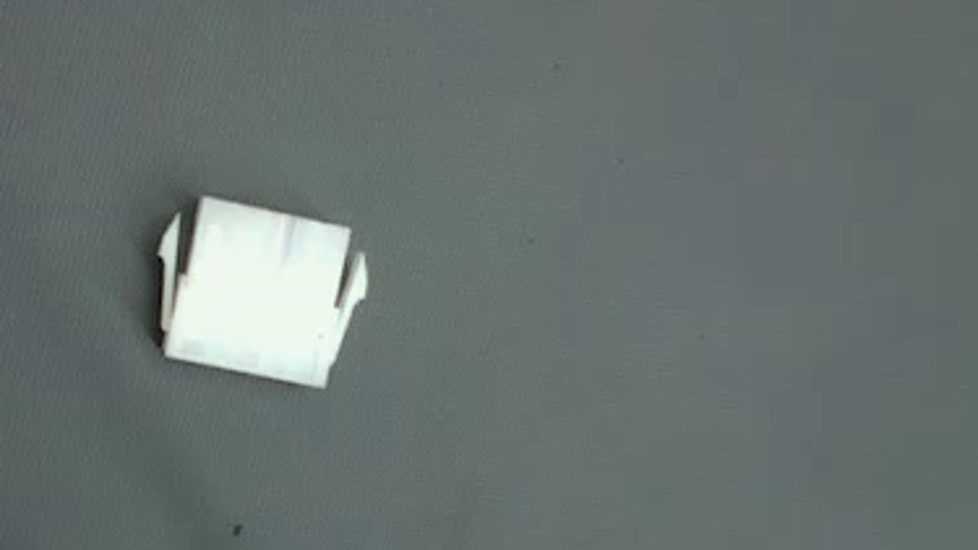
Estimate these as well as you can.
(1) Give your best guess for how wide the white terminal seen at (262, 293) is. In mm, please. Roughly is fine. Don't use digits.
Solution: twenty-nine millimetres
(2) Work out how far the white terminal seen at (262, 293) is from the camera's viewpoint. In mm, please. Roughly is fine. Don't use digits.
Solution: two hundred thirty-three millimetres
